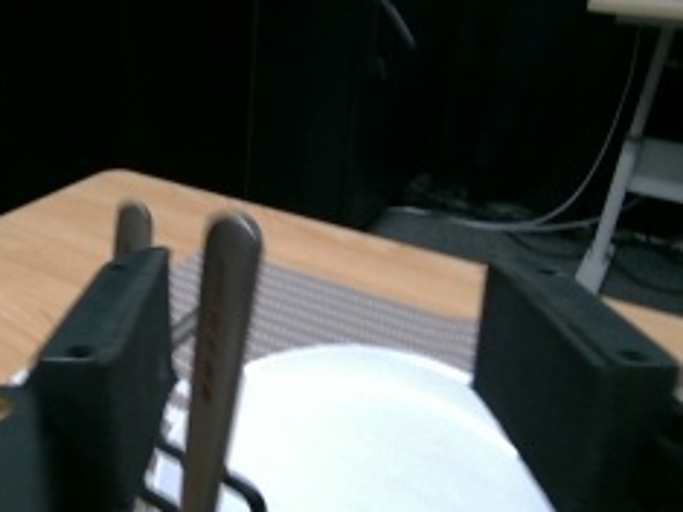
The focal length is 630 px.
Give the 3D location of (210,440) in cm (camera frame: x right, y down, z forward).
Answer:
(-2.7, 3.8, 12.7)

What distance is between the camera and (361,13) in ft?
4.721

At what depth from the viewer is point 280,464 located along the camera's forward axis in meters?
0.323

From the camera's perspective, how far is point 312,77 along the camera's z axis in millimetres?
1524

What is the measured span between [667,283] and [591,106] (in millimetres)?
532

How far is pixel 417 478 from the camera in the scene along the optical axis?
0.322m

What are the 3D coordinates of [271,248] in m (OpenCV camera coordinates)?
(-0.060, -0.006, 0.531)

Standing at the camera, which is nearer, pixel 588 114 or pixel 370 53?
pixel 370 53

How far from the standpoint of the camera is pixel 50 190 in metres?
1.405

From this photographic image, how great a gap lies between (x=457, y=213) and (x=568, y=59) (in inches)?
21.43

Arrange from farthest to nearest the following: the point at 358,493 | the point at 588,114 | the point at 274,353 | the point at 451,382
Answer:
the point at 588,114 → the point at 274,353 → the point at 451,382 → the point at 358,493

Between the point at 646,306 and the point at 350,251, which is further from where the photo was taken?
the point at 646,306

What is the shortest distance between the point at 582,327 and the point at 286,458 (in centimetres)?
27.2

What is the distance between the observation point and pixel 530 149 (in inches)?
79.18

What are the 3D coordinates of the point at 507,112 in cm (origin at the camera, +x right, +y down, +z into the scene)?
(50.1, -44.3, 200.5)

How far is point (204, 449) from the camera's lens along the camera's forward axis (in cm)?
12.8

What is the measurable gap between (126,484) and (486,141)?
2.089 meters

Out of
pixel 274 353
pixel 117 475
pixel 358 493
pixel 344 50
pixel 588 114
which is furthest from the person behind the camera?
pixel 588 114

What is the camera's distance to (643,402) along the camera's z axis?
0.237ft

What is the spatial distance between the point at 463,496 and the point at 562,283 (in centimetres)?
25.1

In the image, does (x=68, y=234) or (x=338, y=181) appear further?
(x=338, y=181)

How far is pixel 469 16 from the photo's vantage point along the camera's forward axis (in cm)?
195.8
